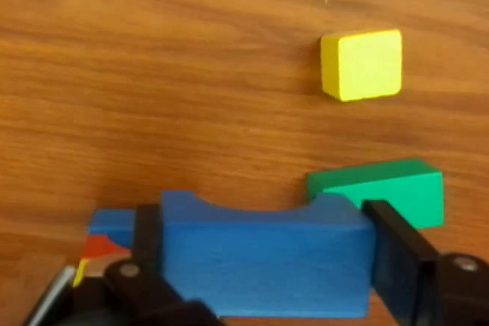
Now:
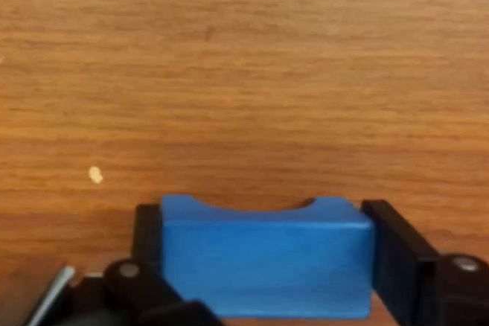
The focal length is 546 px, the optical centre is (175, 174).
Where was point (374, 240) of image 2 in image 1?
on the gripper
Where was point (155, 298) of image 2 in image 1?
on the gripper
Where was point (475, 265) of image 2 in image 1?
on the gripper
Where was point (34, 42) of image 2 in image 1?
out of view
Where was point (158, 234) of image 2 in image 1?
on the gripper
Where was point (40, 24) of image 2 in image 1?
out of view
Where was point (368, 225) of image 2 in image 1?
on the gripper
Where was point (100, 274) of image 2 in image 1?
on the gripper
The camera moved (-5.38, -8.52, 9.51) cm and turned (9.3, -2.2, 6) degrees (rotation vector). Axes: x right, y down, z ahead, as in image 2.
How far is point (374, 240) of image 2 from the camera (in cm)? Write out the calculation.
Same point in image 1: it moves with the camera, so can't triangulate
Depth by eye ≈ 15.3 cm
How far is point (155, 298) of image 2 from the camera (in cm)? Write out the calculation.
Same point in image 1: it moves with the camera, so can't triangulate
Depth by eye ≈ 10.9 cm
